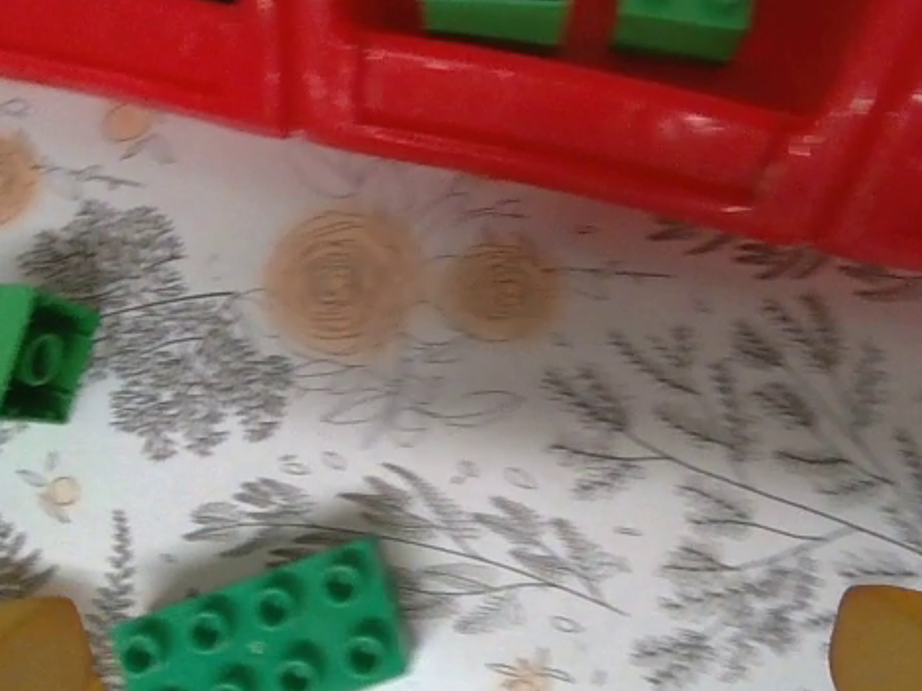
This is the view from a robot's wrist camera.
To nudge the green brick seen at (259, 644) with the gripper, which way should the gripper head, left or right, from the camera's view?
left
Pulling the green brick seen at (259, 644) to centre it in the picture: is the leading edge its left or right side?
right
